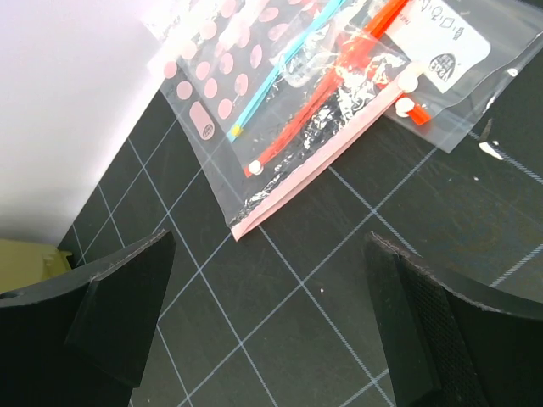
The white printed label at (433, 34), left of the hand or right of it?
Right

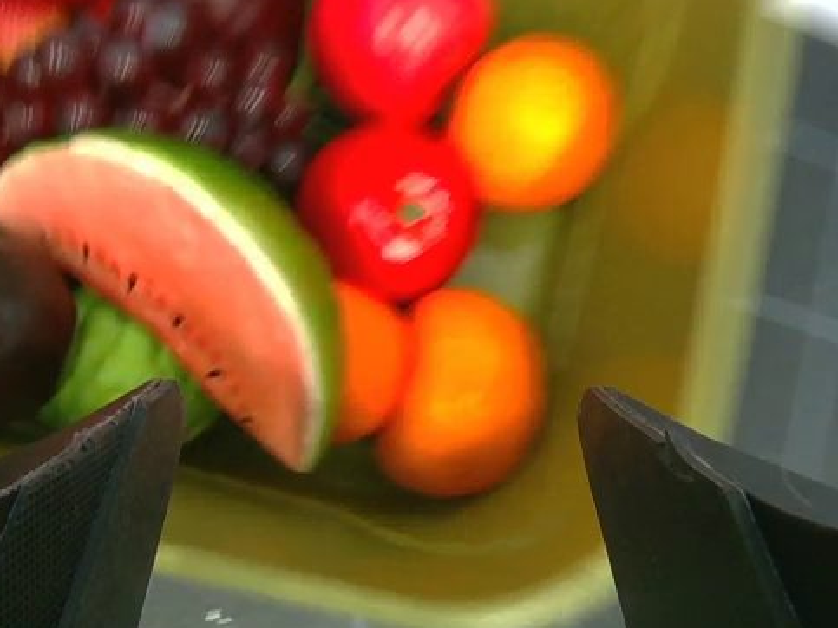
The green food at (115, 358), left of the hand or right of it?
Left

